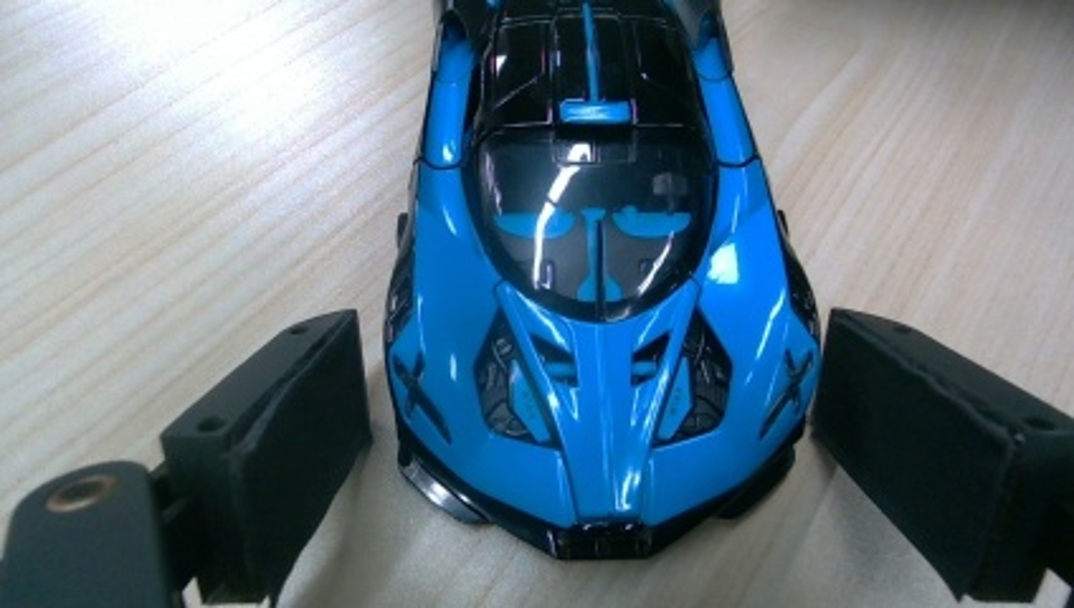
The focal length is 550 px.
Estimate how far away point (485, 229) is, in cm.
8.3
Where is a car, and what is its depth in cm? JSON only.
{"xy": [601, 325], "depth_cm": 7.8}
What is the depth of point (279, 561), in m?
0.066
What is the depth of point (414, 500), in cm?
9.5
